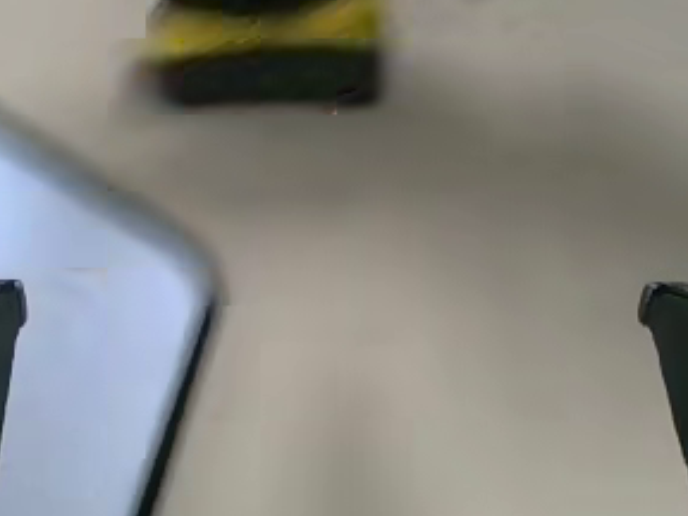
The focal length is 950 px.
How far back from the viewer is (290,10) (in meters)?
0.251

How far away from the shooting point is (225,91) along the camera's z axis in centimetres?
28.3

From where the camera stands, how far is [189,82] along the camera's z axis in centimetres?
28.3

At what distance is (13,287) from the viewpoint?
10.2 centimetres
